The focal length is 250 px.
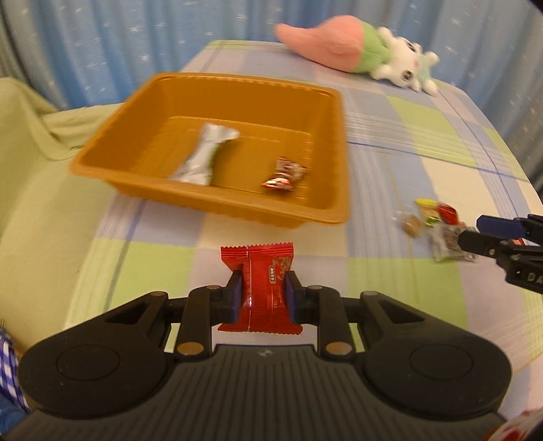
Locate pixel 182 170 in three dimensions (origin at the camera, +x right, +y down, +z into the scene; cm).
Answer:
(-8.9, -4.8, 26.1)

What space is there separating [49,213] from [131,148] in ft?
2.167

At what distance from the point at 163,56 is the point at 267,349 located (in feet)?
2.943

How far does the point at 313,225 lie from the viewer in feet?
0.851

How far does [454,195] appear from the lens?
297 millimetres

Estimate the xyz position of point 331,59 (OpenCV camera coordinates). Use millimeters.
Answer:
(139, -329, 450)

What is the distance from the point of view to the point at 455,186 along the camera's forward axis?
1.009ft

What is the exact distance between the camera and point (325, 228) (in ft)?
0.846

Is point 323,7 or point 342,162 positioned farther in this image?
point 323,7

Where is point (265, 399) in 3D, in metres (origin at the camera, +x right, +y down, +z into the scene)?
(0.000, 0.039, 0.044)

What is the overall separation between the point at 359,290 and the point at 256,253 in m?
0.125

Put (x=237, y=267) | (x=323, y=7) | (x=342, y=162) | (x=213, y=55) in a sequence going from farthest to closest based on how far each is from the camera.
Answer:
(x=323, y=7) > (x=213, y=55) > (x=342, y=162) > (x=237, y=267)

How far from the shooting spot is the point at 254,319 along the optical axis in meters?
0.140

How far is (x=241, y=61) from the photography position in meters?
0.481

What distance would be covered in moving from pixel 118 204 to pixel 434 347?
0.305 metres

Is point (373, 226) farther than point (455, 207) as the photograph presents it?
No

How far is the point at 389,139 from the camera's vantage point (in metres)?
0.351

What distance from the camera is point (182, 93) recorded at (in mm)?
329

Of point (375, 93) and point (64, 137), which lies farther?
point (64, 137)

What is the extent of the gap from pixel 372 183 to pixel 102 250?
326 mm

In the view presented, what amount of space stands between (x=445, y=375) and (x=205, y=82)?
0.378 metres

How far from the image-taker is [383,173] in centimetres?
30.8

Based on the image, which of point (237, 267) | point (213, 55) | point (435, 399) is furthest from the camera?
point (213, 55)
